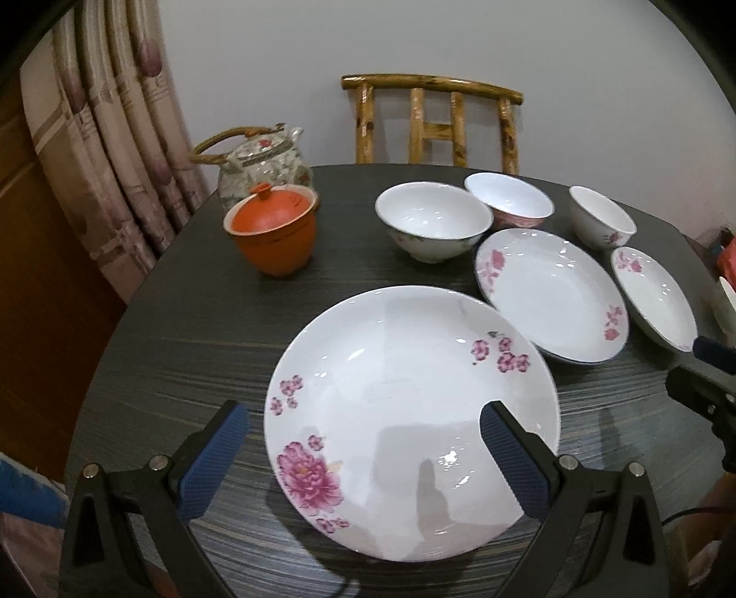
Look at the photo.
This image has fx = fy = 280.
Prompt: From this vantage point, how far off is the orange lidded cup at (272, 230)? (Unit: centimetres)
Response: about 20.9 centimetres

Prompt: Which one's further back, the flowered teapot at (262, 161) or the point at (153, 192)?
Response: the point at (153, 192)

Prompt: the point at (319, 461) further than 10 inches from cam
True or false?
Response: false

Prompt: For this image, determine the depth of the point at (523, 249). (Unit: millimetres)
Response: about 260 millimetres

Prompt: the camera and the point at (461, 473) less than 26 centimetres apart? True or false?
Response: true

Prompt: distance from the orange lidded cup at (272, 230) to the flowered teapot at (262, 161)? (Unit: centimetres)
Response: about 11.9 centimetres

